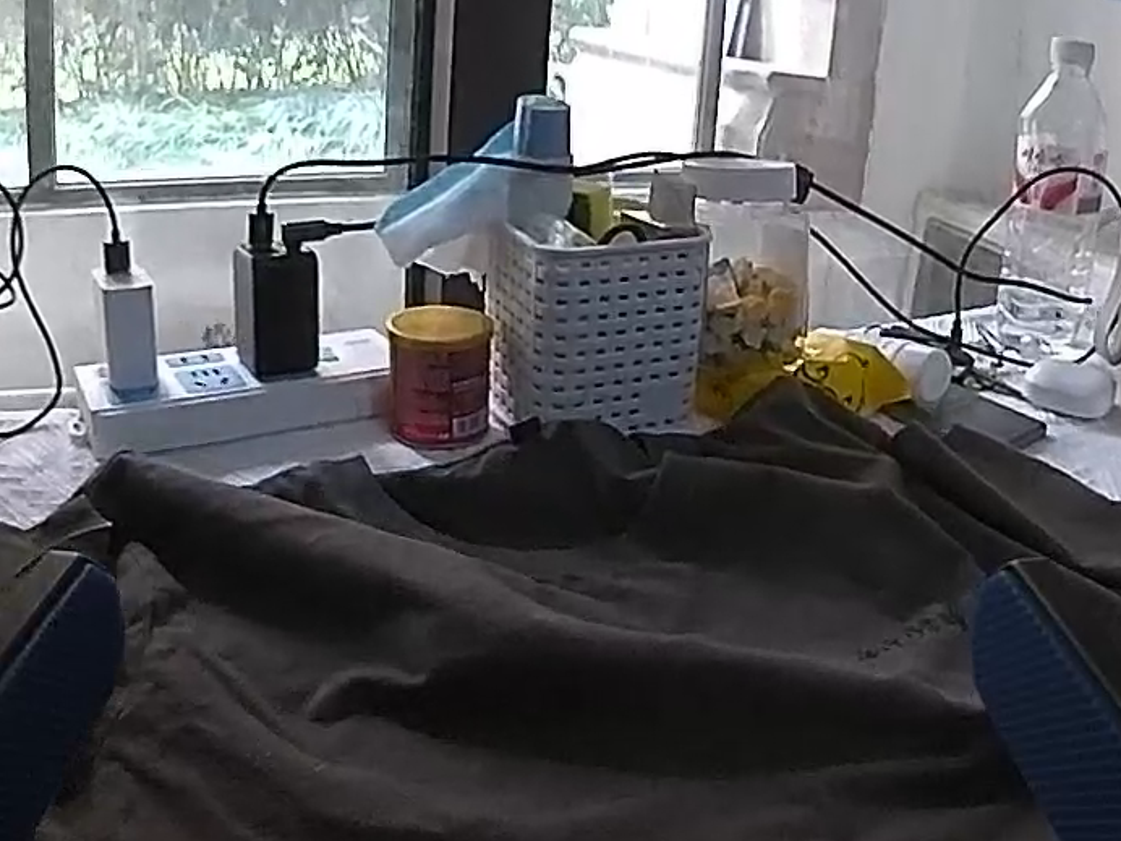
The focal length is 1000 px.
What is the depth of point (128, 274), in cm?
49.9
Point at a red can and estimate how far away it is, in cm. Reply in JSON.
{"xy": [436, 345], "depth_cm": 50.1}
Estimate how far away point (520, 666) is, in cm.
31.7
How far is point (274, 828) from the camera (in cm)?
25.1
